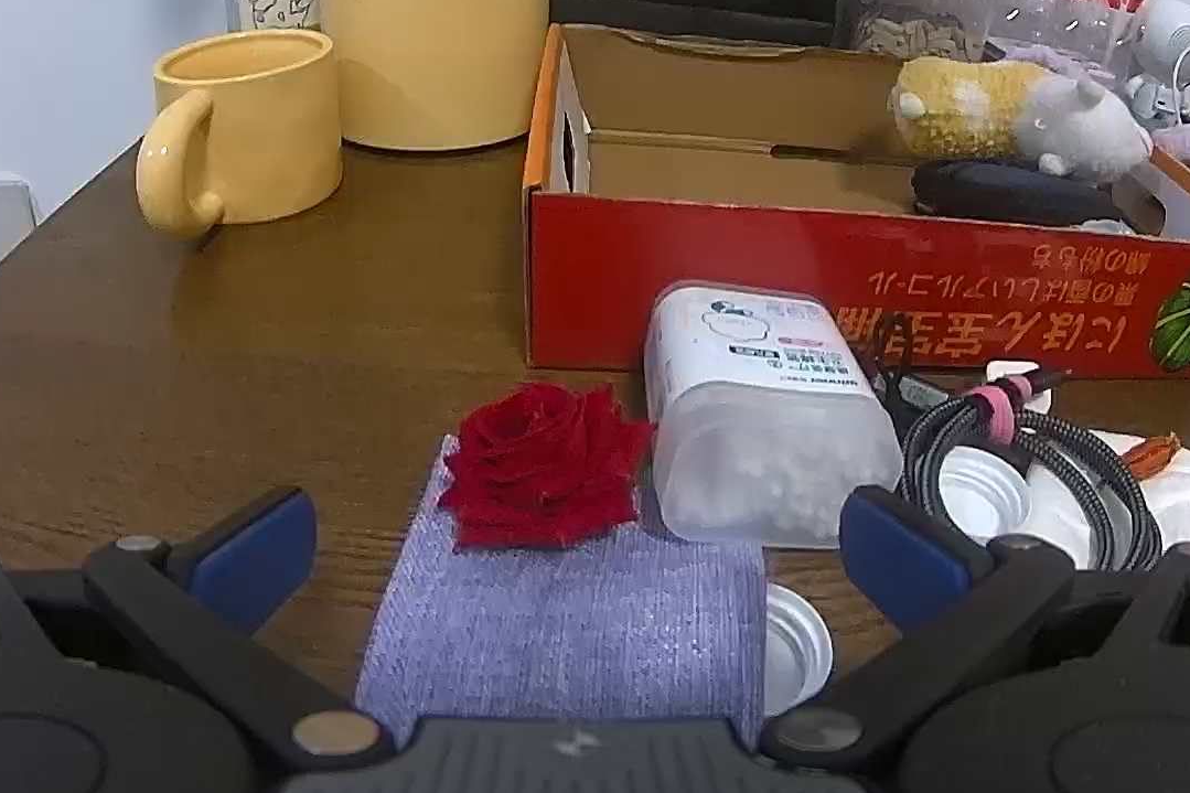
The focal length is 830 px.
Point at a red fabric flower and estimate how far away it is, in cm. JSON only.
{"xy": [544, 461], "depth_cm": 21.1}
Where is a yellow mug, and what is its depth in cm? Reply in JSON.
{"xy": [244, 138], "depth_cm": 36.4}
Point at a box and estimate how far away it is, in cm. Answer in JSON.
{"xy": [673, 162], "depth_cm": 46.6}
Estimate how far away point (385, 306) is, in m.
0.333
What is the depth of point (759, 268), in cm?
27.0
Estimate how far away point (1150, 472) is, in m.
0.230
